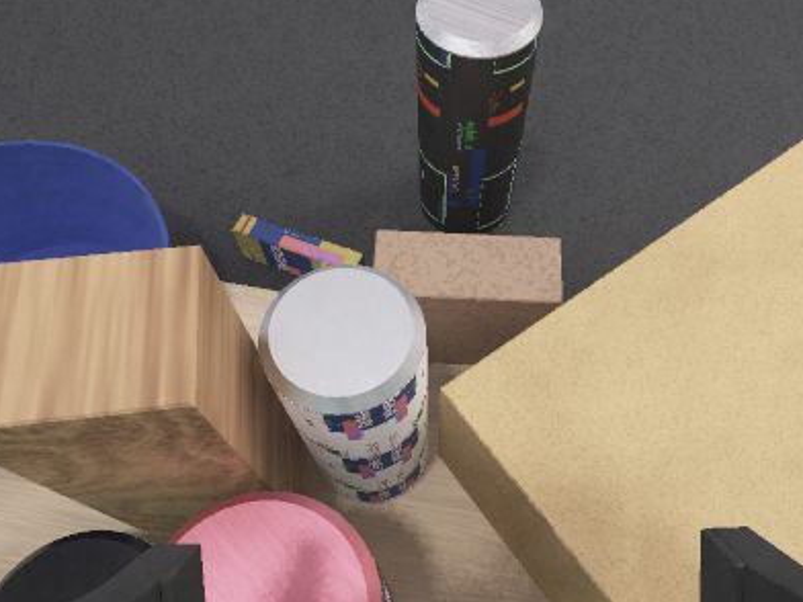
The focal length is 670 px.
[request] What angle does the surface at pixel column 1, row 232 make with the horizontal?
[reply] 68°
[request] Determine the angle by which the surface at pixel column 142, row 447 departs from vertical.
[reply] 0°
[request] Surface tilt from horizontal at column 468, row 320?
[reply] 90°
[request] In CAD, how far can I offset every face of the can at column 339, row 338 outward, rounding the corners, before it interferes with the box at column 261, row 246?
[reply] 6.2cm
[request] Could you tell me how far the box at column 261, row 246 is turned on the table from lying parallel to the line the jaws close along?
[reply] 23°
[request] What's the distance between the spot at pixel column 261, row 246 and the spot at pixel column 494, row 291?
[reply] 14.2cm
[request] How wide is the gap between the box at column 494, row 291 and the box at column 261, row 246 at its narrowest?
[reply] 1.6cm
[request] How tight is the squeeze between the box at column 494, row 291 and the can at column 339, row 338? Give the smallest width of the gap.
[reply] 2.2cm
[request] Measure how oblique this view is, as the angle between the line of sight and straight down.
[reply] 29°
